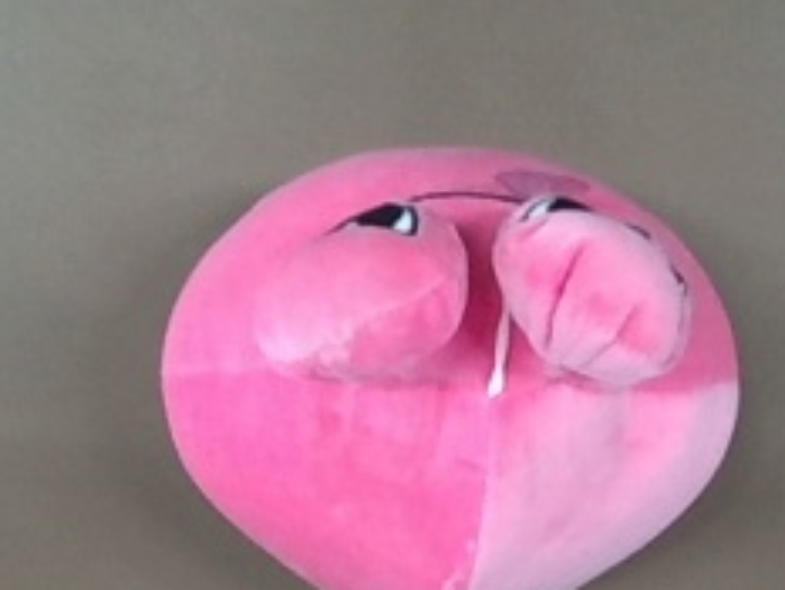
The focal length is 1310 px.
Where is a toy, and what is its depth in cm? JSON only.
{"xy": [554, 429], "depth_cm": 36.4}
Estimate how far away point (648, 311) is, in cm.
31.5
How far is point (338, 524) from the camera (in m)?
0.390
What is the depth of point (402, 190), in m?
0.382
